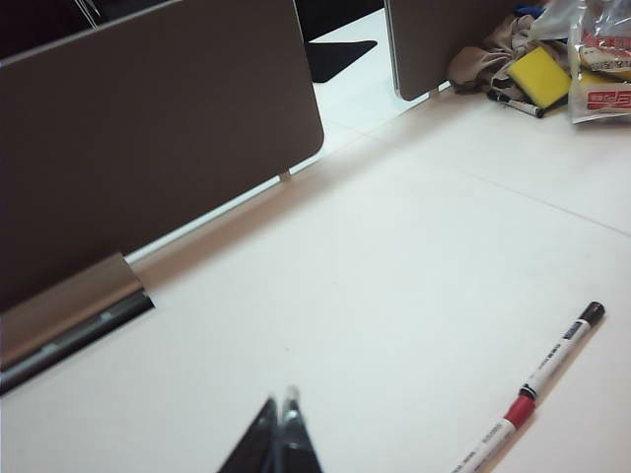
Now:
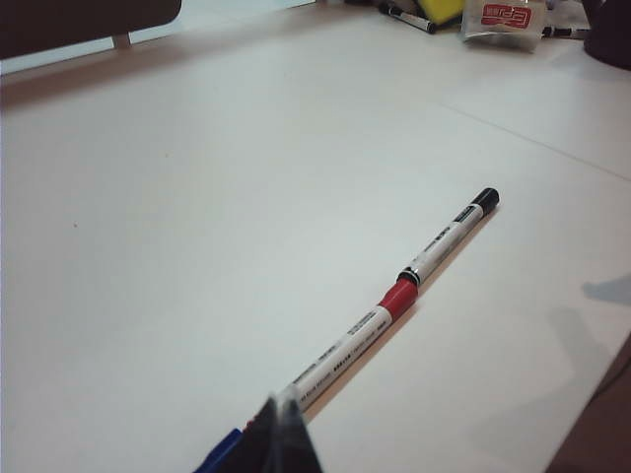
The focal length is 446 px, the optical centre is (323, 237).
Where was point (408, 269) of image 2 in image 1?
[526, 386]
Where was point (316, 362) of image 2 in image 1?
[462, 463]
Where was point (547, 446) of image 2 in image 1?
out of view
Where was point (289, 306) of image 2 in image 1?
[438, 415]
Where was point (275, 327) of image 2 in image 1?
[430, 432]
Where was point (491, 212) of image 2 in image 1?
[599, 322]
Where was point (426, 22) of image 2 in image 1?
[534, 107]
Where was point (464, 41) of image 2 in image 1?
[573, 124]
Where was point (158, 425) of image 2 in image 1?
out of view
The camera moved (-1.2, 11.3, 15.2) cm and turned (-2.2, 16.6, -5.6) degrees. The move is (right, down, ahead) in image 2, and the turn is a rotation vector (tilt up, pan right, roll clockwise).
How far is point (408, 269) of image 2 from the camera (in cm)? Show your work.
In image 1: (526, 386)
Lens distortion: small
With the camera's turn undone = (526, 386) rotated by (2.2, -16.6, 5.6) degrees = (371, 368)
Shift in y = 368 - 269 = 99 px
Pixels from centre = 368 - 237 = 131 px
Depth = (focal length * move down - pixels from centre * move ahead) / shift = (446 * 11.3 - 131 * 15.2) / 99 = (5039.8 - 1991.2) / 99 = 3048.6 / 99 = 30.8 cm
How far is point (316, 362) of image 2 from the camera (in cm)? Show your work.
In image 1: (462, 463)
Lens distortion: small
With the camera's turn undone = (462, 463) rotated by (2.2, -16.6, 5.6) degrees = (307, 439)
Shift in y = 439 - 362 = 77 px
Pixels from centre = 439 - 237 = 202 px
Depth = (focal length * move down - pixels from centre * move ahead) / shift = (446 * 11.3 - 202 * 15.2) / 77 = (5039.8 - 3070.4) / 77 = 1969.4 / 77 = 25.6 cm
